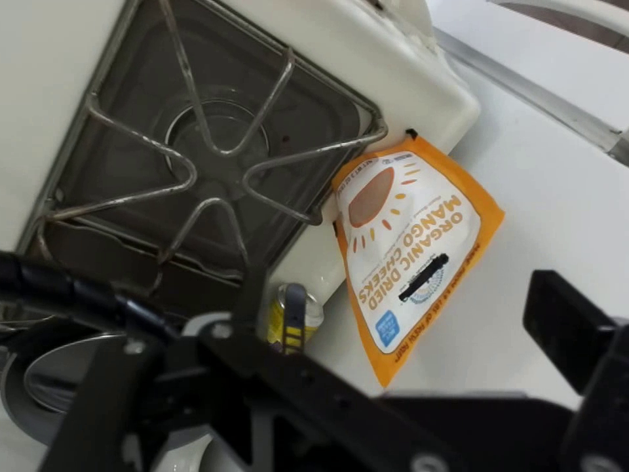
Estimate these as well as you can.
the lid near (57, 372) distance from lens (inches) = 16.6
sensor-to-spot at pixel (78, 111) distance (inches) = 14.4
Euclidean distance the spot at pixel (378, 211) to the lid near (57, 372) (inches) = 12.4
